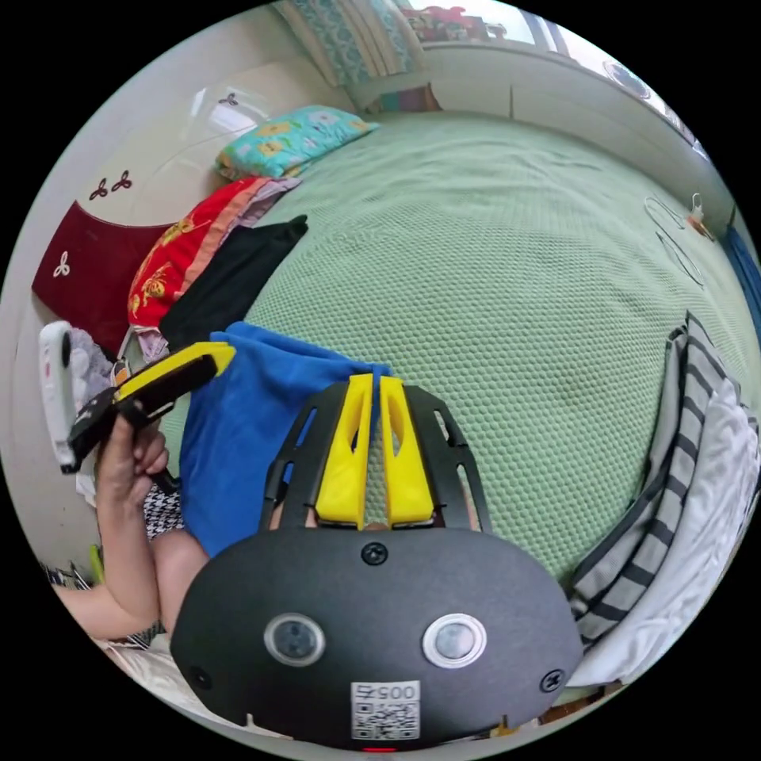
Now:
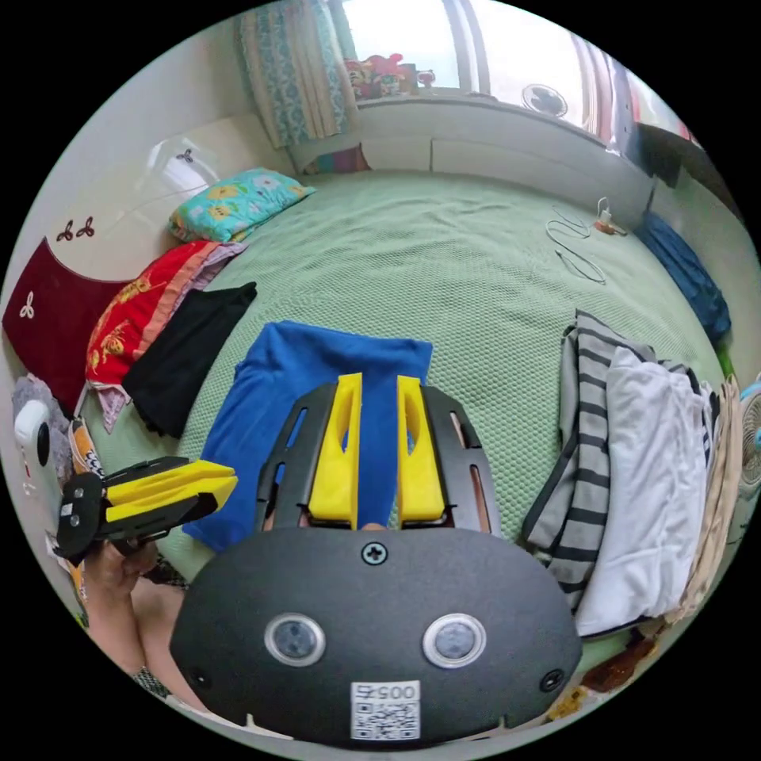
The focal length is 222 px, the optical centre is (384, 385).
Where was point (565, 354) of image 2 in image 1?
[670, 364]
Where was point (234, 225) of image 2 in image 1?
[287, 160]
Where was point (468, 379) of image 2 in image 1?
[564, 367]
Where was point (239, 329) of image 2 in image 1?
[284, 267]
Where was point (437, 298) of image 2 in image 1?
[533, 251]
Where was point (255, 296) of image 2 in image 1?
[306, 231]
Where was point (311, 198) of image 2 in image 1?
[375, 134]
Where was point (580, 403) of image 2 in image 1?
[678, 435]
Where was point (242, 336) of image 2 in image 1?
[286, 275]
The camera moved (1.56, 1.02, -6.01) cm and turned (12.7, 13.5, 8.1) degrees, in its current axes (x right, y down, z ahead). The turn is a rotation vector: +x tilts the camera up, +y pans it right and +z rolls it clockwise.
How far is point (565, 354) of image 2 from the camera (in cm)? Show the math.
Same point in image 1: (670, 364)
Lens distortion: too large to triangulate
Depth ≈ 22.8 cm
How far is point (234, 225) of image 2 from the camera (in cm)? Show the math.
Same point in image 1: (287, 160)
Lens distortion: too large to triangulate
Depth ≈ 50.7 cm
